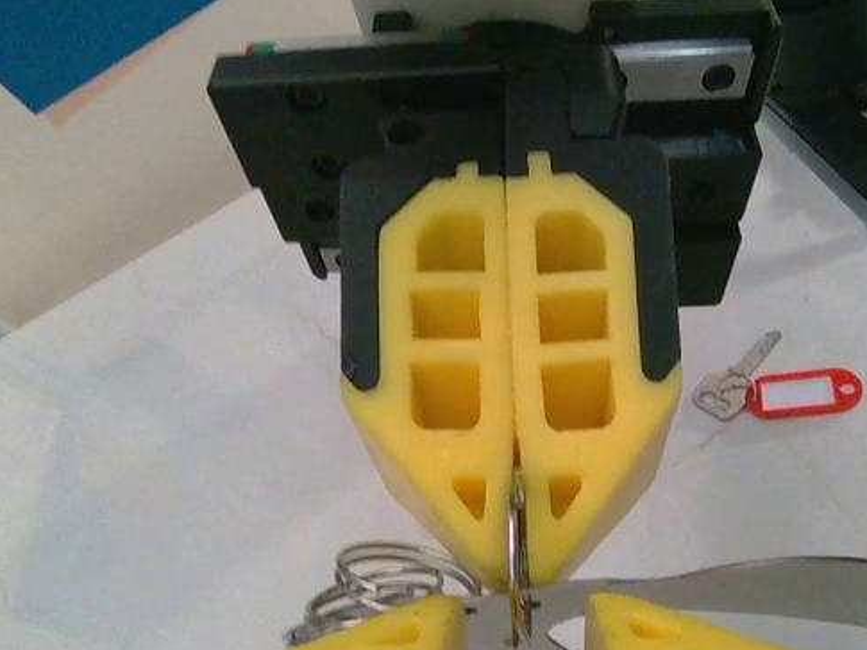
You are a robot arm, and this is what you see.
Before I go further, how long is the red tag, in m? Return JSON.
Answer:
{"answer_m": 0.047}
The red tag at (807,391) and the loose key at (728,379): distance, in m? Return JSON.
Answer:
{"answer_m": 0.036}
